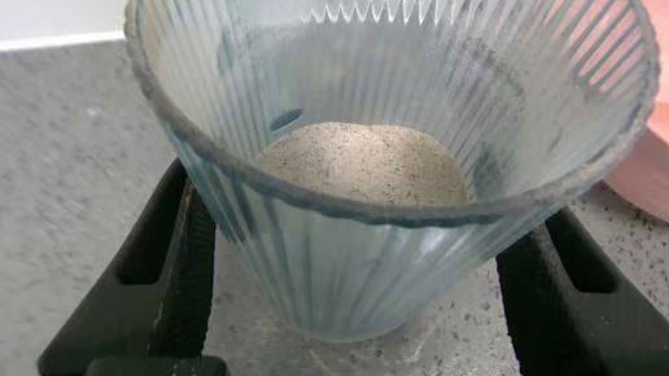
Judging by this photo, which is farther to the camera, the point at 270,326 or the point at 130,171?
the point at 130,171

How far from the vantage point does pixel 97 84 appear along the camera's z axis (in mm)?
249

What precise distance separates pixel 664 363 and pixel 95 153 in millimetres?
247

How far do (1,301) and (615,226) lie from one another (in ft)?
0.962

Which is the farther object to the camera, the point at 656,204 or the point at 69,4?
the point at 69,4

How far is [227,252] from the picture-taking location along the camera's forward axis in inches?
7.91

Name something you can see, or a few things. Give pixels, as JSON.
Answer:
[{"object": "cup", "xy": [393, 176]}, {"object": "powder", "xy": [364, 166]}]

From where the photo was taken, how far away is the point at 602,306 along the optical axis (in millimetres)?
77

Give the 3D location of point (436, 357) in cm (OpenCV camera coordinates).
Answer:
(4.3, 7.1, 18.0)

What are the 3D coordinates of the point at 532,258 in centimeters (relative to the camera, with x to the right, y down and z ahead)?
(4.3, 1.5, 9.3)

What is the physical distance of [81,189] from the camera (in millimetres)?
215

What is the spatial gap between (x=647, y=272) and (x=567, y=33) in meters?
0.157

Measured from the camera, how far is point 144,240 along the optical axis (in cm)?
8.5

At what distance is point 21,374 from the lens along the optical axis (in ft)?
0.574

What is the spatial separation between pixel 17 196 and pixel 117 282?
7.43 inches

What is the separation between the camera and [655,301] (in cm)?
19.1

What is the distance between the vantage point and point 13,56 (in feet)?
0.852

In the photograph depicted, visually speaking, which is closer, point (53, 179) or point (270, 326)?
point (270, 326)
